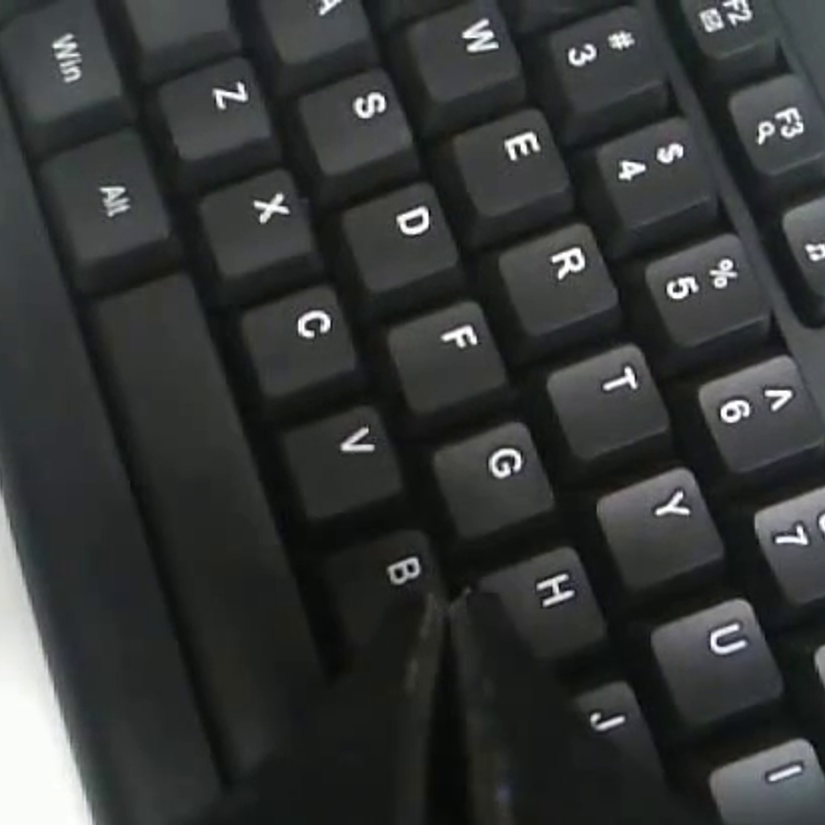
[INFO] the key at pixel (103, 195) lateral position vs fingertips (centimeters; use signs: + is left): 5
[INFO] horizontal and vertical fingertip correction for the keyboard at pixel (583, 309) (centimeters; count left and down as positive): (-2, -4)
[INFO] gripper line to the key at pixel (103, 195), vertical (wrist cam) (centimeters; use signs: + is down): -6
[INFO] approach-axis distance from fingertips to the key at pixel (103, 195) (centimeters): 5
[INFO] the keyboard at pixel (583, 309) forward offset from the gripper tips along the gripper's axis (centimeters): 4
